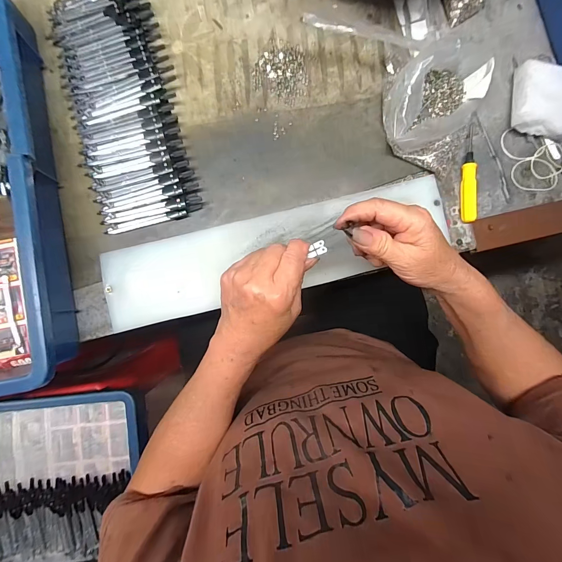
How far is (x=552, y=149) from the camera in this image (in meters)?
0.37

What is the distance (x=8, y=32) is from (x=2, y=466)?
0.59 m

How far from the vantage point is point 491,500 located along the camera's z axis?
174 millimetres

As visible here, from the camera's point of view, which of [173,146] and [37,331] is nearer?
[37,331]

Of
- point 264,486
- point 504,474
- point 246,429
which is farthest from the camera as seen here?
point 246,429

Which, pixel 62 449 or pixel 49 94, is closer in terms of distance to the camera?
pixel 49 94

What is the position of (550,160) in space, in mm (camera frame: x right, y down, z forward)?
(328, -147, 370)

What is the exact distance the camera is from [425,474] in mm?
196

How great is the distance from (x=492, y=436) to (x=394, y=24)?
17.94 inches

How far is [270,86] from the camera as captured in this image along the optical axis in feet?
1.22

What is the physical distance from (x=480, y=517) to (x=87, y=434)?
0.55 metres

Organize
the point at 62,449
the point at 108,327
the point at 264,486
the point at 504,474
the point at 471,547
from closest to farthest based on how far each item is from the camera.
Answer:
the point at 471,547 → the point at 504,474 → the point at 264,486 → the point at 108,327 → the point at 62,449

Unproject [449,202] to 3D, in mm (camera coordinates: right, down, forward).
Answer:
(205, -95, 370)

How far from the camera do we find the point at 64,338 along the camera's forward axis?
31.2 centimetres

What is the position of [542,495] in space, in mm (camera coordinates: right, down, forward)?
(147, 120, 171)

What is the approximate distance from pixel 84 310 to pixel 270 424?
253 mm

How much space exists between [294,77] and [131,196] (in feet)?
0.79

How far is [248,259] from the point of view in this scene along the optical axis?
0.874ft

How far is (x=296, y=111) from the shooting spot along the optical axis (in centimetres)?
37.2

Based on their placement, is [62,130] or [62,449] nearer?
[62,130]

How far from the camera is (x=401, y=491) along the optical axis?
0.18 meters

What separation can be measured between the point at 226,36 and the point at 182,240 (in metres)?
0.26

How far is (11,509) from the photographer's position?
1.540 ft
